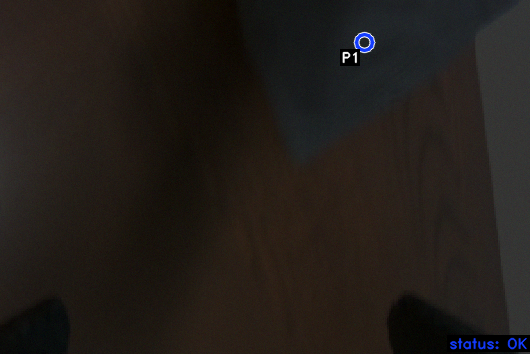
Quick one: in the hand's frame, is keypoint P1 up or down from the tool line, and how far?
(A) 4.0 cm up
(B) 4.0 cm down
(A) 4.0 cm up
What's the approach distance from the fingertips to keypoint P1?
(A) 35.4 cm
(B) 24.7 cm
(B) 24.7 cm
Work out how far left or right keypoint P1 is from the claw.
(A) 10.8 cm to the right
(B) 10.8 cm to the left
(A) 10.8 cm to the right
